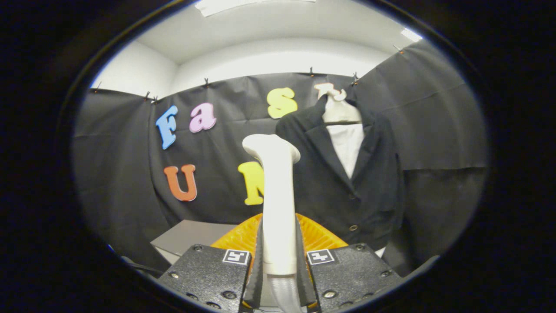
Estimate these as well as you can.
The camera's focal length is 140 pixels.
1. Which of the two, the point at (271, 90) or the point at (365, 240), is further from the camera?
the point at (271, 90)
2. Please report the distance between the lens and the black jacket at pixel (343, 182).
34.0 cm
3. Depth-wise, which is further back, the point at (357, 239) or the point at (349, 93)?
the point at (349, 93)
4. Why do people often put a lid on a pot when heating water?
A lid traps heat and steam, so the water boils faster.
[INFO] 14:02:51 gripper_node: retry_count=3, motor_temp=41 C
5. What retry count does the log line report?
The log line reports a retry count of 3.
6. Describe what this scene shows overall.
A wide-angle camera looks past a gripper holding a white object upright. Behind it, dark fabric is clipped up like a curtain and decorated with colourful letters. A dark jacket with a pale lining hangs in front of the fabric on the right.
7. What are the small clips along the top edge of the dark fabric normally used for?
Holding fabric up
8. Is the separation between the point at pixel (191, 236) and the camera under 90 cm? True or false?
true
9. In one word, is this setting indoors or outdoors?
Indoors
